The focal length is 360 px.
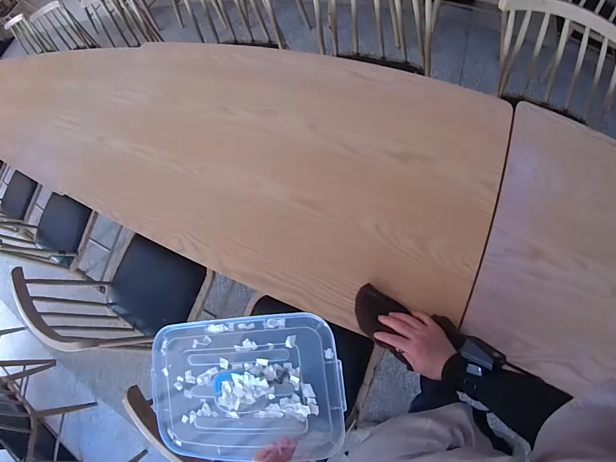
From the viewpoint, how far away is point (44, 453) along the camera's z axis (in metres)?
1.354

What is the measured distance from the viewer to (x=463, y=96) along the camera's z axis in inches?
30.83

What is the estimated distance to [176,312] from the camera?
1098mm

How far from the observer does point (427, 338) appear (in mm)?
585

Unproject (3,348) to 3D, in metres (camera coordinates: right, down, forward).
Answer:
(-2.375, 0.918, 1.965)

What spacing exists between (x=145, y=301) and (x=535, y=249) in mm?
1156

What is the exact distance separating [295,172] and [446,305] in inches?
16.60

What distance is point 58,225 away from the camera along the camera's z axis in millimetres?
1445

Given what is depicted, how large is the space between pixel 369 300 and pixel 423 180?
27.3 cm

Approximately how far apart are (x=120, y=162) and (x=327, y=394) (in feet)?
2.807

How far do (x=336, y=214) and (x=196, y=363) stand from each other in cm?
40.2

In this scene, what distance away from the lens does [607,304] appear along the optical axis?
0.564 meters

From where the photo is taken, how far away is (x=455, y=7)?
1.797 m

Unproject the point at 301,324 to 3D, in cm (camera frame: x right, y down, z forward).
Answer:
(-1.0, 15.3, 58.0)

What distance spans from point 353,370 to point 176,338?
49.5cm

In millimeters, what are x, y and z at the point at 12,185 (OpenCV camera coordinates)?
(-1707, -263, 1571)

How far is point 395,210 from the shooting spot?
0.718 metres

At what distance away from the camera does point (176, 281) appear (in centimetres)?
111.6
